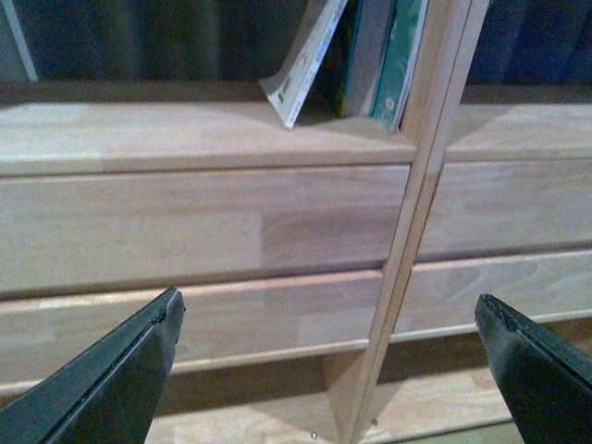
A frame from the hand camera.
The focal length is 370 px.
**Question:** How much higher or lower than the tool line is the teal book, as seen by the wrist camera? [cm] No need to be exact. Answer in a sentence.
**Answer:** To bring the jaws onto the teal book vertically in the wrist view, the gripper should travel 3 centimetres up.

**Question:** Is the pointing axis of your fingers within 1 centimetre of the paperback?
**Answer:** no

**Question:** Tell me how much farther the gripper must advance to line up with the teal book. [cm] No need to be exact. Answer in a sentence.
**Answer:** Counting only the direction the gripper points, the teal book is ahead of the jaw tips by 33 centimetres.

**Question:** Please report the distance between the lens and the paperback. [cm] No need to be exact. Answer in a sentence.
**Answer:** Looking through the camera, the paperback is about 39 centimetres away.

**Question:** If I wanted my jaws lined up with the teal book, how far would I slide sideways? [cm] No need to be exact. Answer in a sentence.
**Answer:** The left-right offset of the teal book with respect to the end effector is 10 centimetres right.

